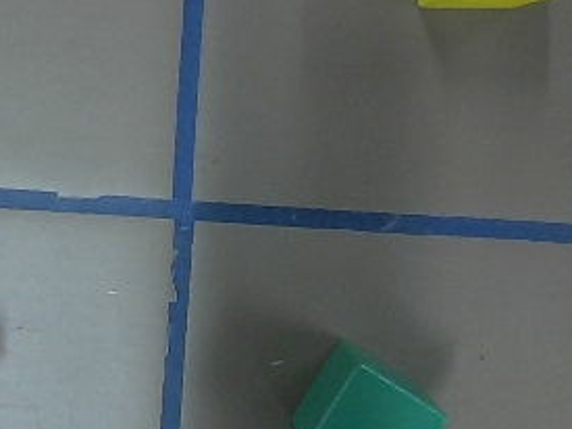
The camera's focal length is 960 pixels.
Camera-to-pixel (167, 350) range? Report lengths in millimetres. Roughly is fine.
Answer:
roughly 484 millimetres
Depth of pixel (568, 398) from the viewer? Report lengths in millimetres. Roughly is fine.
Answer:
roughly 510 millimetres
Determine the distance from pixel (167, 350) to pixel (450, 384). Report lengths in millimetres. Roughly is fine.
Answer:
roughly 143 millimetres
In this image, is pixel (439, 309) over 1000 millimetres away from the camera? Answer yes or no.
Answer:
no
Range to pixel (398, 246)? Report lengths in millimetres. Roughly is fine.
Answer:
roughly 492 millimetres
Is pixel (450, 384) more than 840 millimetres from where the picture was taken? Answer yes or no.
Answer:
no
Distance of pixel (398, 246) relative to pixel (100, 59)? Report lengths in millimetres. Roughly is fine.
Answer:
roughly 174 millimetres
